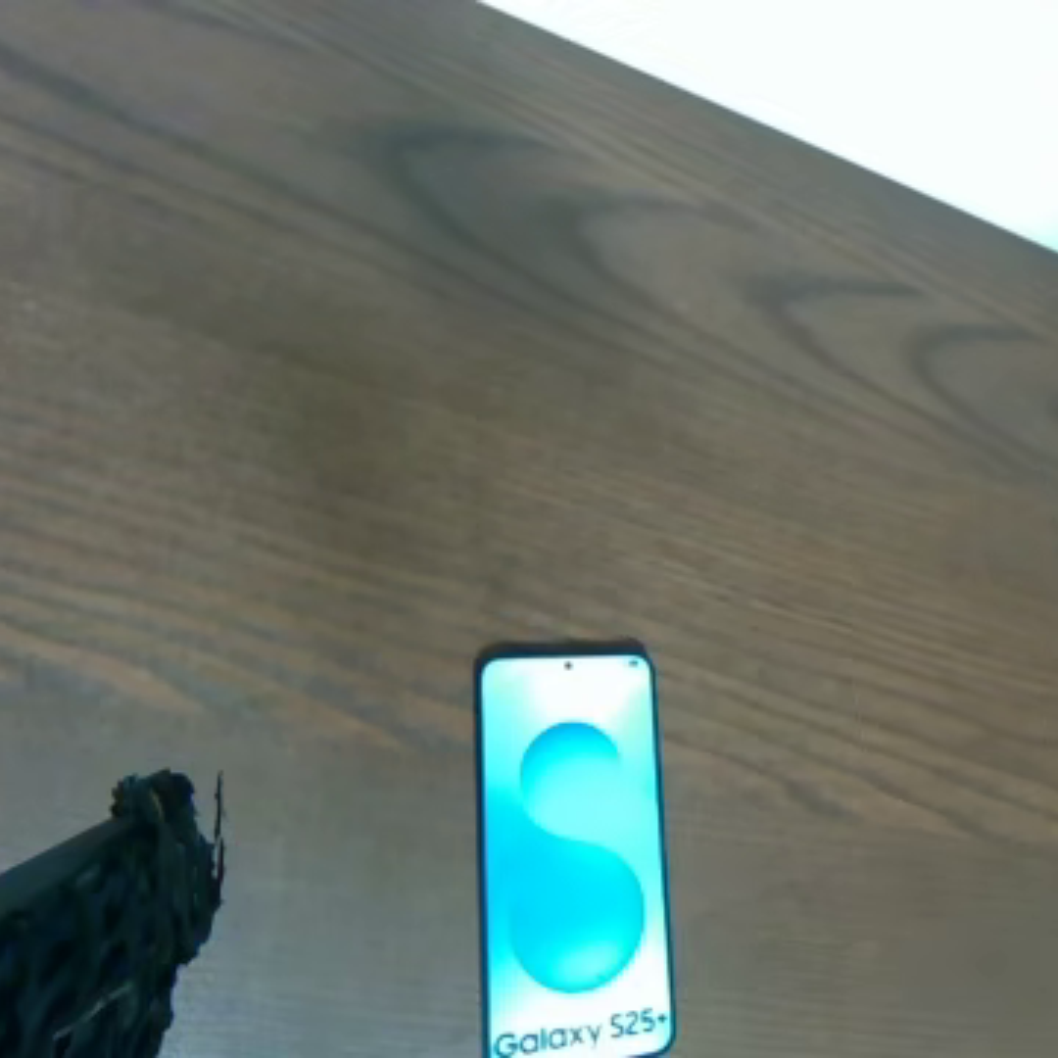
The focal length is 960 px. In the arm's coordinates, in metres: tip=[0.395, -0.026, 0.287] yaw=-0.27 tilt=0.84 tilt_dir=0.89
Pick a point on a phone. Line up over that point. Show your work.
Phone: pixel (568, 783)
Where the gripper would land: (344, 832)
Gap right in the image ≈ 0.082 m
Gap up in the image ≈ 0.020 m
Image right, in the arm's axes = (cos(yaw), sin(yaw)) = (cos(-0.27), sin(-0.27)) = (0.964, -0.267)
Image up, in the arm's axes = (-sin(yaw), cos(yaw)) = (0.267, 0.964)
Move = gap right * image right + gap up * image up = 0.082 * (0.964, -0.267) + 0.020 * (0.267, 0.964) = (0.084, -0.003) m
New position = tip + move = (0.395, -0.026) + (0.084, -0.003) = (0.479, -0.029) m
Length of the move = sqrt(0.084^2 + (-0.003)^2) = 0.084 m
Lined up before moving (within 0.02 m)? 0.084 >= 0.02, so no
